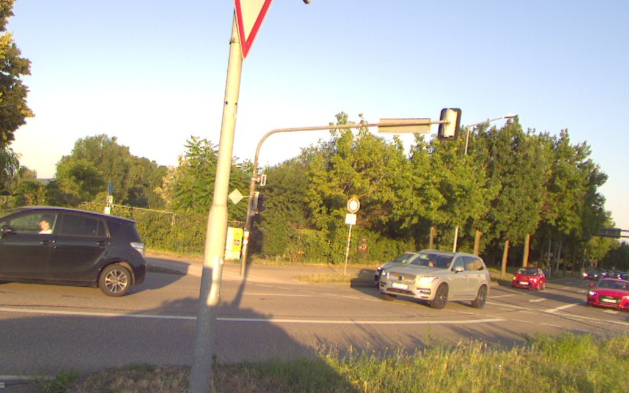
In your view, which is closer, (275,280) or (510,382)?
(510,382)

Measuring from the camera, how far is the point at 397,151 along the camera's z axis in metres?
34.4

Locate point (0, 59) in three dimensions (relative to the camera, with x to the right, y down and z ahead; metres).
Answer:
(-10.10, -4.28, 18.59)

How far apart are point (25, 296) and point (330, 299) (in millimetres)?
9316

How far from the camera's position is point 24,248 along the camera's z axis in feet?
34.5

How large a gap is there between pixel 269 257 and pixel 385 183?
7.39m

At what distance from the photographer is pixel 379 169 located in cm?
3481

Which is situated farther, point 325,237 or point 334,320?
point 325,237

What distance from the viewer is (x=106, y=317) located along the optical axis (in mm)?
8892

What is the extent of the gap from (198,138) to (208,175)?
2.10 m

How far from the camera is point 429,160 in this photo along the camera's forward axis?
34.8 meters

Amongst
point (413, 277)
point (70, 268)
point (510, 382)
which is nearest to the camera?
point (510, 382)

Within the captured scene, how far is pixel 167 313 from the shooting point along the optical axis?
10.4 m

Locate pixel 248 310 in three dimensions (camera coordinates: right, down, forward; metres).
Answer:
(-1.37, 2.26, 12.15)

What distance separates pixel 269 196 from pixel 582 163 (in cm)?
3714

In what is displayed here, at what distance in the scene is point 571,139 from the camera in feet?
195

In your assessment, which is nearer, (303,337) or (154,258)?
(303,337)

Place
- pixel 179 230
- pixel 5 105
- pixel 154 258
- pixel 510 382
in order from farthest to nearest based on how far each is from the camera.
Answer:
1. pixel 179 230
2. pixel 5 105
3. pixel 154 258
4. pixel 510 382

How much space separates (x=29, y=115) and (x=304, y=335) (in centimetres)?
1658

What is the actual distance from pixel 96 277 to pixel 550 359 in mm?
7946

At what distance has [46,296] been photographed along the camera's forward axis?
10238mm

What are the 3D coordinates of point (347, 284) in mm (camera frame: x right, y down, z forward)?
(1291, 3432, 24723)

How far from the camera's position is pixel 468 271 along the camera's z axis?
19514 millimetres
